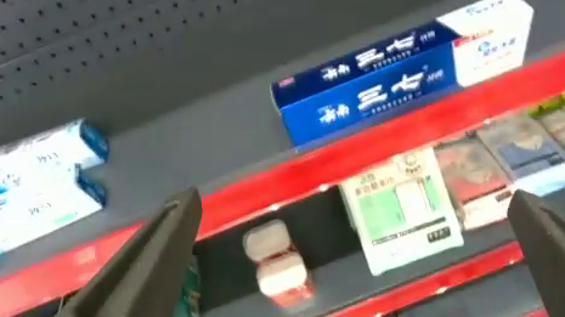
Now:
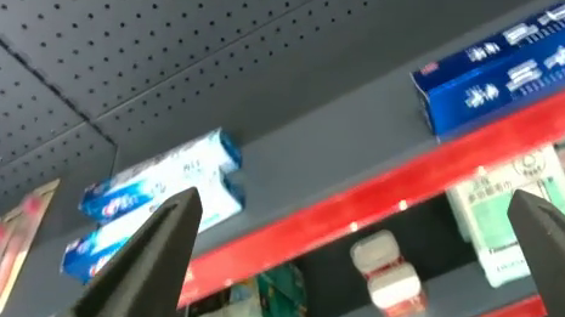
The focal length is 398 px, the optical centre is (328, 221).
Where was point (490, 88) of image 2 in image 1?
[342, 107]
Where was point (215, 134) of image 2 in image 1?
[75, 126]
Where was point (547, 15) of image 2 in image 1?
[395, 44]
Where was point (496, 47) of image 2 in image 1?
[347, 70]
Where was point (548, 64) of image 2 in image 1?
[393, 90]
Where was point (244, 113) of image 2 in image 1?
[117, 100]
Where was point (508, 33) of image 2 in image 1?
[360, 57]
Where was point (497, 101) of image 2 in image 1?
[349, 119]
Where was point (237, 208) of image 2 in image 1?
[97, 206]
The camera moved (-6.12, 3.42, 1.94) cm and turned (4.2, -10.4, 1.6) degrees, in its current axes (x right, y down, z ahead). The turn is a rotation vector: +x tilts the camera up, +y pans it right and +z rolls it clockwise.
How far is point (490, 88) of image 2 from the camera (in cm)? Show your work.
Match in image 1: (342, 107)
Lens distortion: small
Corrected for the turn = (342, 107) rotated by (-4.2, 10.4, -1.6) degrees = (412, 135)
Shift in x = 412 - 490 = -78 px
Pixels from centre = 412 - 328 = 84 px
Depth = (focal length * move right - pixels from centre * move ahead) / shift = (398 * (-6.12) - 84 * 1.94) / (-78) = (-2435.76 - 162.96) / (-78) = -2598.72 / (-78) = 33.3 cm
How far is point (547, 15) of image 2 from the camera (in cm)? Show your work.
Match in image 1: (395, 44)
Lens distortion: small
Corrected for the turn = (395, 44) rotated by (-4.2, 10.4, -1.6) degrees = (464, 68)
Shift in x = 464 - 547 = -83 px
Pixels from centre = 464 - 328 = 136 px
Depth = (focal length * move right - pixels from centre * move ahead) / shift = (398 * (-6.12) - 136 * 1.94) / (-83) = (-2435.76 - 263.84) / (-83) = -2699.6 / (-83) = 32.5 cm
